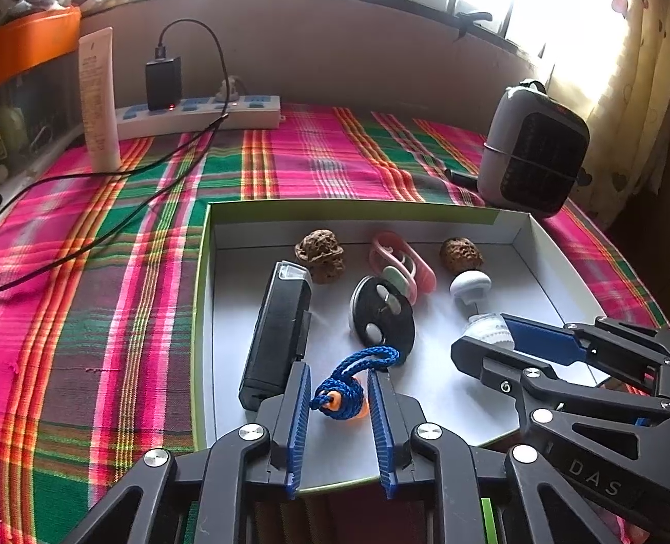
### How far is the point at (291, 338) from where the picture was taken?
Roughly 12.1 cm.

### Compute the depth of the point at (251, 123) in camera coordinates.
33.5 cm.

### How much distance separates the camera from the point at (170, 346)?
About 13.6 cm from the camera.

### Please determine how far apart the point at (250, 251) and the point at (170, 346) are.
That's roughly 7.6 cm.

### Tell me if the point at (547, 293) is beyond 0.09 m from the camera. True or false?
True.

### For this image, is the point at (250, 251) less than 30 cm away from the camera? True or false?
True.

